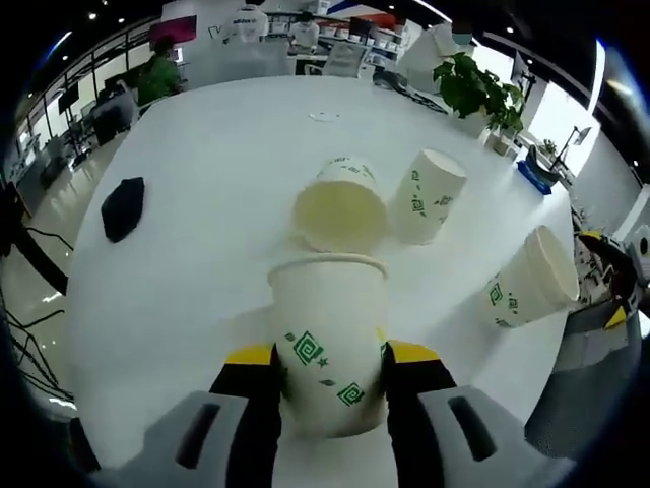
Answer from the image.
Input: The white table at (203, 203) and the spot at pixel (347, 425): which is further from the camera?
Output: the white table at (203, 203)
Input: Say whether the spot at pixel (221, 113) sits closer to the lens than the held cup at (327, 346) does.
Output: nope
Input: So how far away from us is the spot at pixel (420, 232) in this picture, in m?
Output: around 0.202 m
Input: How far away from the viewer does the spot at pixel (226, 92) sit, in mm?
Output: around 520 mm
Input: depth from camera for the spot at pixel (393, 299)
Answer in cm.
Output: around 17.1 cm
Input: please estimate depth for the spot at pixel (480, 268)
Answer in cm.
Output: around 20.5 cm
